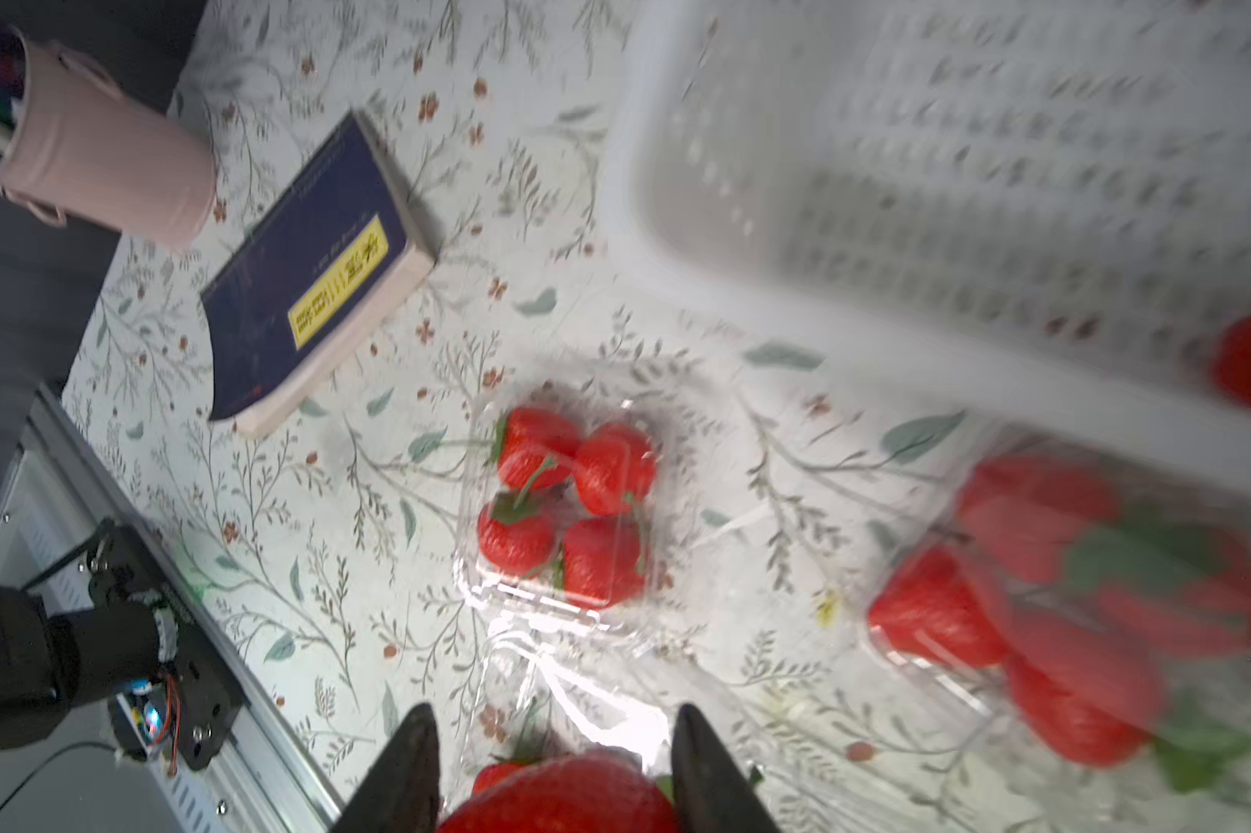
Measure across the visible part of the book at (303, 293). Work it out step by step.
Actual span: about 18.8 cm
Edges: (210, 406), (394, 186)
Span in pixels = sqrt((394 - 210)^2 + (406 - 186)^2) = 287 px
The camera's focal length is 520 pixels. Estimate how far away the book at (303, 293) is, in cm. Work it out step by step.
Distance = focal length * actual span / span in pixels = 520 * 18.8 / 287 = 34.1 cm
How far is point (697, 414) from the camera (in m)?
0.247
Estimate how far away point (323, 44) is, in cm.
37.3
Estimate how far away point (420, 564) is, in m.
0.309
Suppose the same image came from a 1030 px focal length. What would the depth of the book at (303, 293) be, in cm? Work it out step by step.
Distance = focal length * actual span / span in pixels = 1030 * 18.8 / 287 = 67.5 cm
